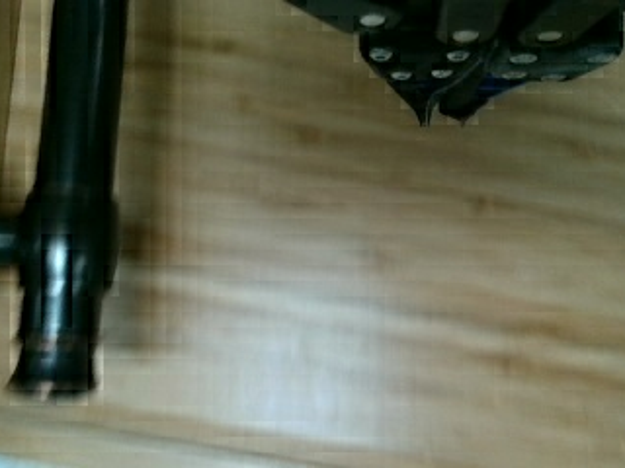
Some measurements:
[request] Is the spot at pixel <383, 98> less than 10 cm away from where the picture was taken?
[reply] Nope.
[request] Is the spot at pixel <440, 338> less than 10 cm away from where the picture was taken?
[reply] Nope.
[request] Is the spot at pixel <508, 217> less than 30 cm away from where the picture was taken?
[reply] Yep.
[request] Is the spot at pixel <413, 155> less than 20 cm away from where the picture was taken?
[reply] Nope.
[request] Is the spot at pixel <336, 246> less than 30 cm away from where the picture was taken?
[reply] Yep.
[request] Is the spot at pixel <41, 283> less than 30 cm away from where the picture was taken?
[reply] Yep.
